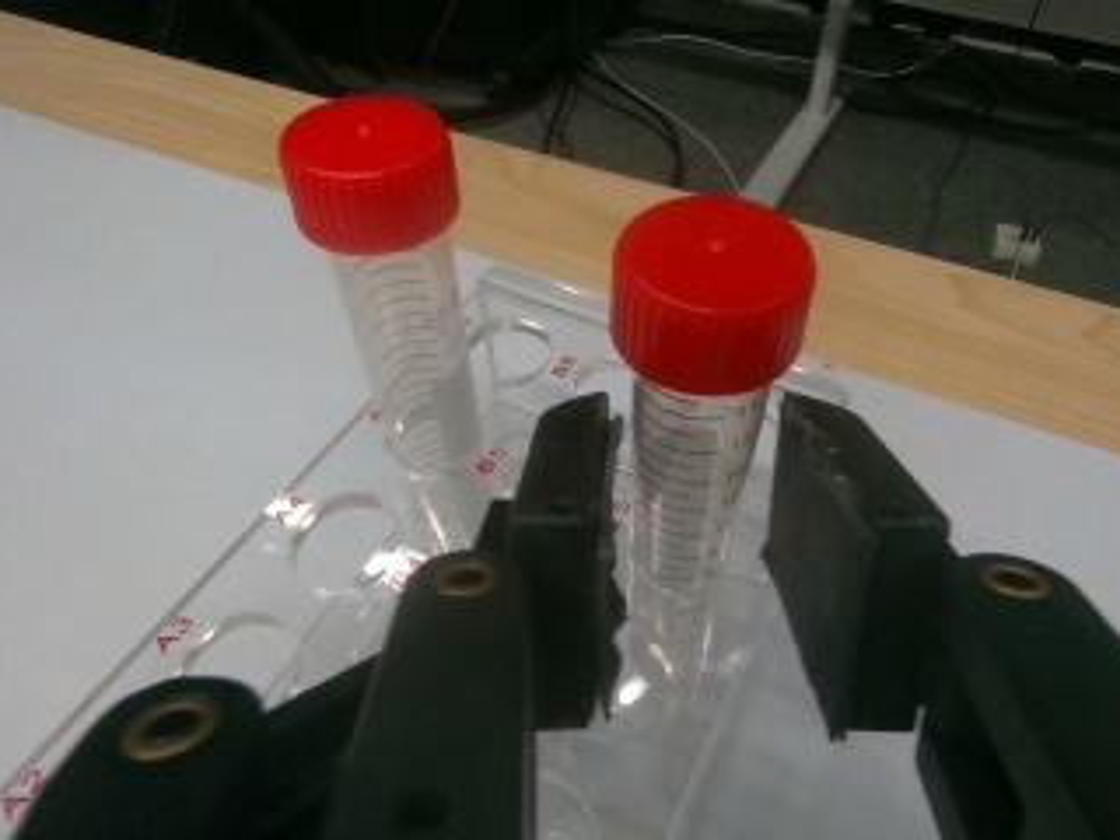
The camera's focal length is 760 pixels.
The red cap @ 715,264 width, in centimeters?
roughly 1.7 centimeters

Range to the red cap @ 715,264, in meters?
roughly 0.065 meters

